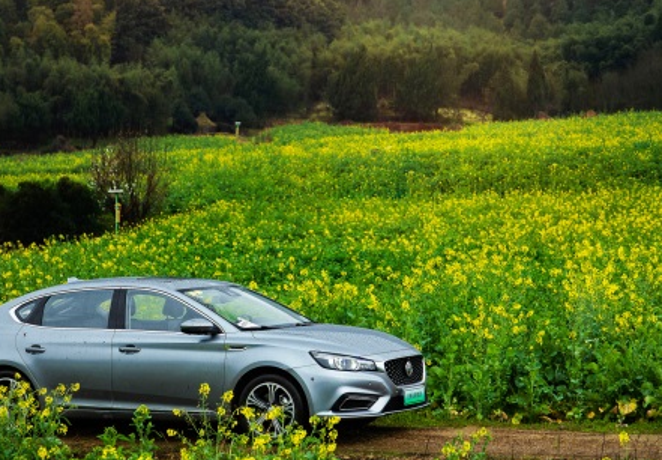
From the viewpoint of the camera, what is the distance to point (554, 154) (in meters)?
46.6

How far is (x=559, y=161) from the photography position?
4526cm

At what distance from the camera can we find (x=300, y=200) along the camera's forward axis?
141 feet

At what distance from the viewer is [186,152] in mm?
66122

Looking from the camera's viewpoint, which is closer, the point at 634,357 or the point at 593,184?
the point at 634,357

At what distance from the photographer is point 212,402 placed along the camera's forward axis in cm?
1187

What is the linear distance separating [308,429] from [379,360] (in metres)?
1.02

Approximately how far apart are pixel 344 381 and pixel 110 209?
109 feet

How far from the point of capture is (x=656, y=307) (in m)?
14.9

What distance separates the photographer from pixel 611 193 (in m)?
36.5

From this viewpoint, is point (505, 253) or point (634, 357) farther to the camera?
point (505, 253)

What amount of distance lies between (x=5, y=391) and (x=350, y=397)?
3284 mm

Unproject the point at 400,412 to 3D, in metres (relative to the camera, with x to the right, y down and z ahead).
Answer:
(0.75, 1.99, 12.69)

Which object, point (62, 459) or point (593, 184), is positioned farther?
point (593, 184)

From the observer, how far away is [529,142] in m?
50.9

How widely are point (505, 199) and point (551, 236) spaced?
1255cm

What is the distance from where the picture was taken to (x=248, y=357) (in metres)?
11.7

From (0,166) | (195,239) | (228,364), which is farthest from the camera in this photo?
(0,166)

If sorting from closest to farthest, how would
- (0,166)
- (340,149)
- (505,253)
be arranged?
1. (505,253)
2. (340,149)
3. (0,166)

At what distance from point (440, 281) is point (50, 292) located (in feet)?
21.9

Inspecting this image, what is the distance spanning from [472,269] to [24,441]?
10781 mm

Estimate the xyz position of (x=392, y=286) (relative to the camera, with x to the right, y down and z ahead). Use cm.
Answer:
(108, 99, 2043)

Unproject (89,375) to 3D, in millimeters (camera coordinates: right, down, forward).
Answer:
(-2562, 1536, 12423)
